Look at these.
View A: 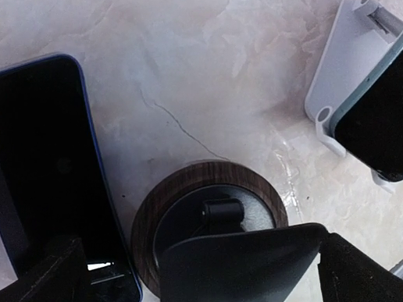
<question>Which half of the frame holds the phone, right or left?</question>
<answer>Left.</answer>
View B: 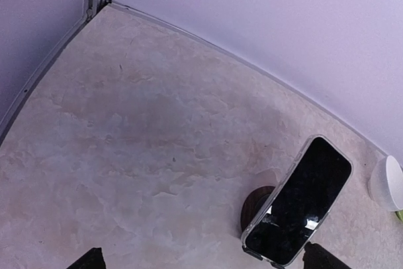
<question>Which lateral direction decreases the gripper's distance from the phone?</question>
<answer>Right.</answer>
